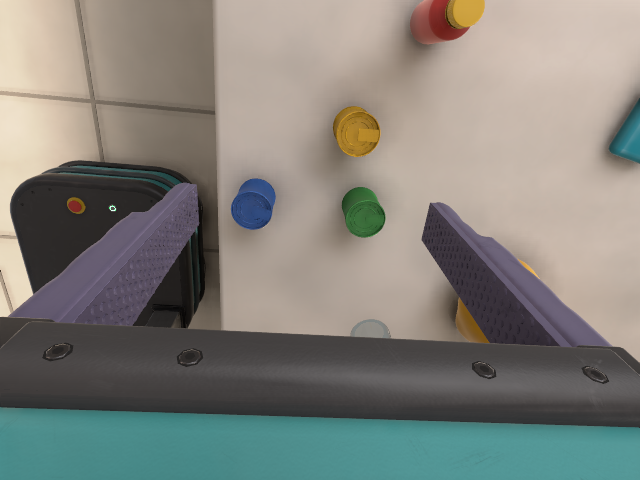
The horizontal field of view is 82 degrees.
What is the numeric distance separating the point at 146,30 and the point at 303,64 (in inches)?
35.89

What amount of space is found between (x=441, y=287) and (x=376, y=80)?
0.316 meters

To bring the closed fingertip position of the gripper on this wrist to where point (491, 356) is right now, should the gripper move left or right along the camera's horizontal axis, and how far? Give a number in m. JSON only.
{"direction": "right", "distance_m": 0.040}

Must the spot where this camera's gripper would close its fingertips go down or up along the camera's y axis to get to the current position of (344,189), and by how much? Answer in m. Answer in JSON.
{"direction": "up", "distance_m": 0.052}

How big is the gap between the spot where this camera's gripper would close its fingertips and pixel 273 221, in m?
0.304

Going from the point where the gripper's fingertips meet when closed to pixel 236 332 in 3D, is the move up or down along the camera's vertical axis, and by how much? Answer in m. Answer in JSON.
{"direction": "down", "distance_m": 0.035}

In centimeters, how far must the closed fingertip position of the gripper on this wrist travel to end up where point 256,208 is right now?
24.5

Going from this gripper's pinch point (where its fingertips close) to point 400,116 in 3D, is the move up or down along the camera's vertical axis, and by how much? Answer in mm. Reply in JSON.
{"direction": "up", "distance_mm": 137}

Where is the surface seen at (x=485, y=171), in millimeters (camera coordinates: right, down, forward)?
(220, -91, 485)

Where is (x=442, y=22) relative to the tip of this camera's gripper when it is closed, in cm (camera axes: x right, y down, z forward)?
(11.6, -18.5, 12.9)

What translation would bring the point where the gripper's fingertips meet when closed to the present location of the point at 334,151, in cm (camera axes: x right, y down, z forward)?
(2.2, -9.8, 25.9)

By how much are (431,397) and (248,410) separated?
33 mm

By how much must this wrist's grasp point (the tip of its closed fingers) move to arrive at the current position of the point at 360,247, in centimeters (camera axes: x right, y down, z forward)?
(6.2, 2.6, 32.0)

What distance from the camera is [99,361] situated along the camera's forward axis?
67mm

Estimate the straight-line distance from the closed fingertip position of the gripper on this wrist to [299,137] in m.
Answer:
0.276

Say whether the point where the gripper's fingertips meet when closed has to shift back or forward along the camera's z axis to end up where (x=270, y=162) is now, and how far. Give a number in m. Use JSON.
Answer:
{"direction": "forward", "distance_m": 0.263}

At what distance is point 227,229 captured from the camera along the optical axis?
0.508 m

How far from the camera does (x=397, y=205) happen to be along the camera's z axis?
50.2cm

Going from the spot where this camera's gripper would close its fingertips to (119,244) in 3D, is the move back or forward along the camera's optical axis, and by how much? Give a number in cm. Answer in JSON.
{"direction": "back", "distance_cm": 8.0}

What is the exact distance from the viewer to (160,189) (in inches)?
40.25
